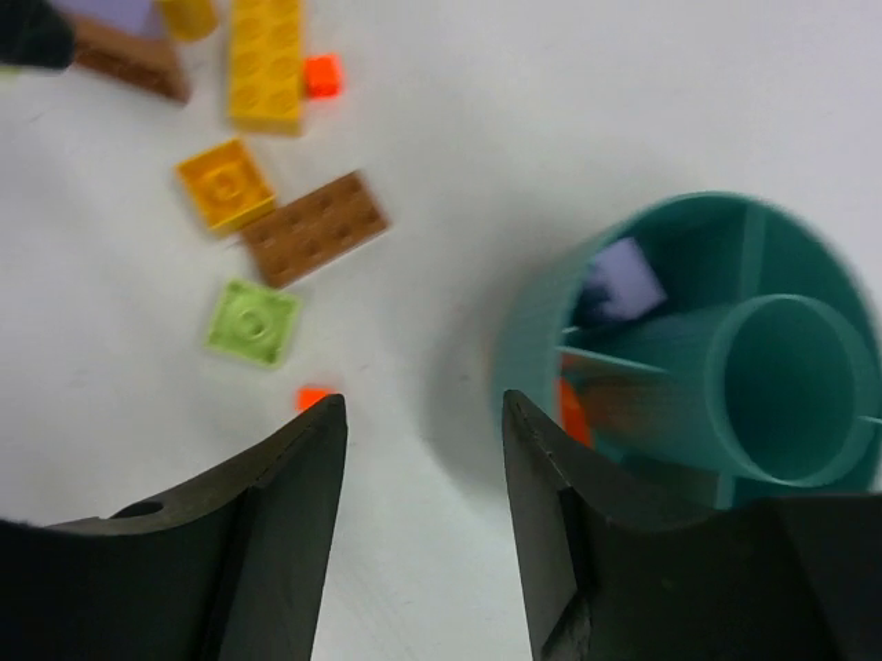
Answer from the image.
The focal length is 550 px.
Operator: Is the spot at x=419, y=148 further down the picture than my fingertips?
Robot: no
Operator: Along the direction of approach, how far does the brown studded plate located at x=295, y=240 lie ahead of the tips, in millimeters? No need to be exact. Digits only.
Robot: 113
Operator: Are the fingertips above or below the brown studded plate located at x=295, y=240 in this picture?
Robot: below
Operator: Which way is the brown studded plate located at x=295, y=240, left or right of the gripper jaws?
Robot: left
